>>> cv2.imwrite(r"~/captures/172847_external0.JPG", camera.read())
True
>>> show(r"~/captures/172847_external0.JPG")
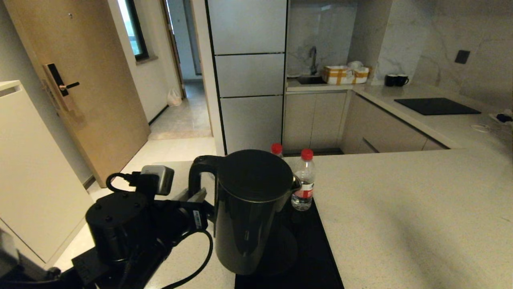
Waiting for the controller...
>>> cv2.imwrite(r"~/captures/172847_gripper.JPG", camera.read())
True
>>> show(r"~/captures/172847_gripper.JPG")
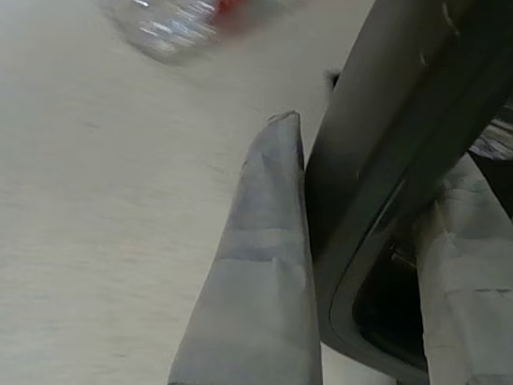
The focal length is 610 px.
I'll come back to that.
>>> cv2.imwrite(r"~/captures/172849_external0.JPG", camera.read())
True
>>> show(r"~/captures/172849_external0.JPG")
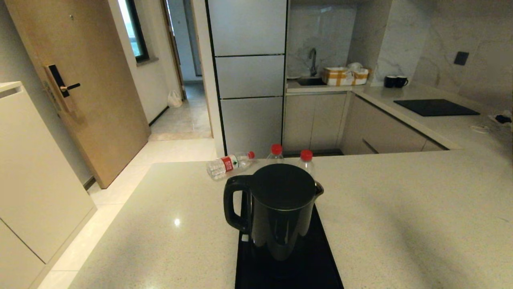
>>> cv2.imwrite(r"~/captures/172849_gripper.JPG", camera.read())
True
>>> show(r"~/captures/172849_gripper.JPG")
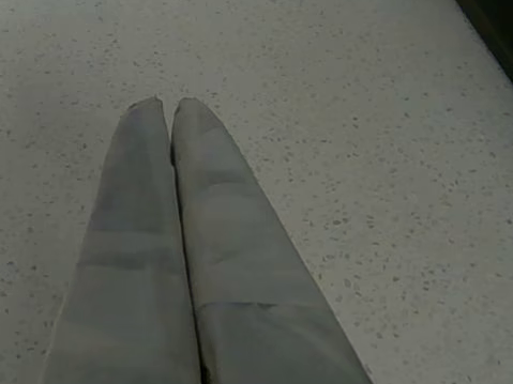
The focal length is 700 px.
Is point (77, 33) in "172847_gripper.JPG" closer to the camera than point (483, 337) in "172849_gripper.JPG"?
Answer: no
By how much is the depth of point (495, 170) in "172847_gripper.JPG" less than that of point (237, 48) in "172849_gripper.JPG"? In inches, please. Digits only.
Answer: 4.0
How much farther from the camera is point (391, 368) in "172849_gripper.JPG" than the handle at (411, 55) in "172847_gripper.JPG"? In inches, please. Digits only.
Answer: 9.8
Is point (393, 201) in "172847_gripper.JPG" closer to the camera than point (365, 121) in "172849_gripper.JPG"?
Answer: yes
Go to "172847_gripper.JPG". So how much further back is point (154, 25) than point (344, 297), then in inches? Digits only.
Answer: 13.8
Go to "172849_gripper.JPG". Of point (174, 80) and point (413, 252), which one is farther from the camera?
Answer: point (174, 80)
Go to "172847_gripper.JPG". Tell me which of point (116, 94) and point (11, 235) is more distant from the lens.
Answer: point (116, 94)
